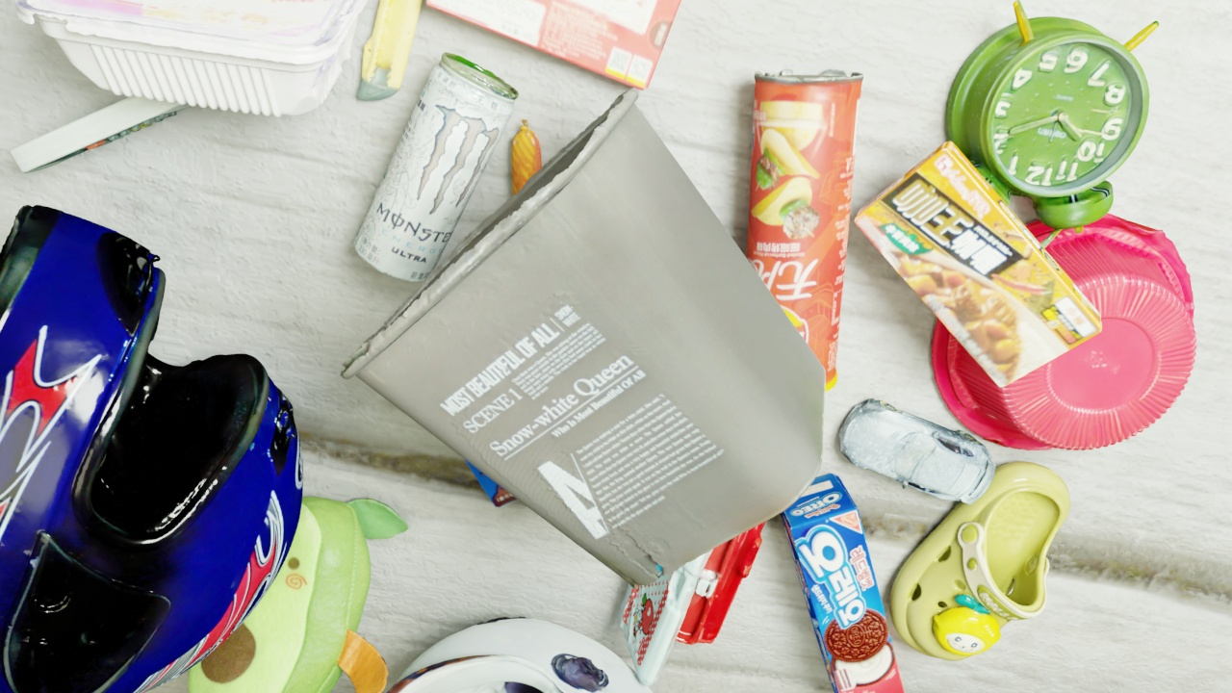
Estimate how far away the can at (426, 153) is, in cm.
59.3
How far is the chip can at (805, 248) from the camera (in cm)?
60.1
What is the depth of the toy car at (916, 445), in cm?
68.6
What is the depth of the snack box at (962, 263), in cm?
57.7
